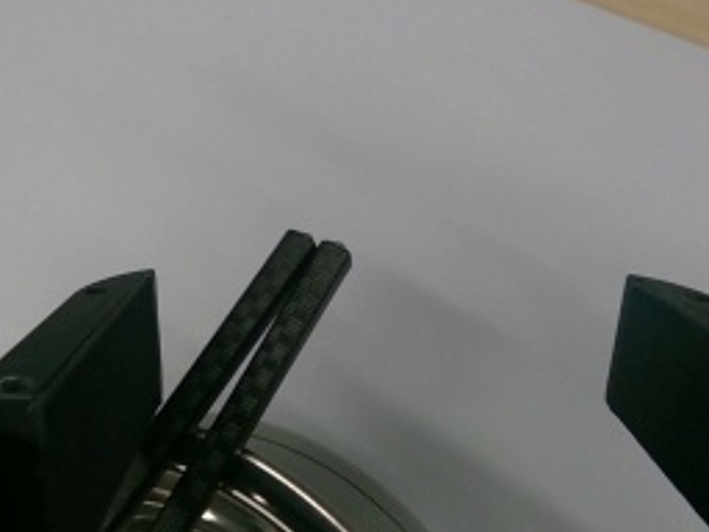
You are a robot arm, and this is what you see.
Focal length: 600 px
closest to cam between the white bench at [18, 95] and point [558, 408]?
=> Point [558, 408] is closer to the camera.
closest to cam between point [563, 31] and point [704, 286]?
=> Point [704, 286] is closer to the camera.
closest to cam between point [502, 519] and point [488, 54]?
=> Point [502, 519] is closer to the camera.
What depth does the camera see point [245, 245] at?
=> It's 17.5 centimeters away.
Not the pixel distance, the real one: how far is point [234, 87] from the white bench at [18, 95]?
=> 7.7 centimeters or so.
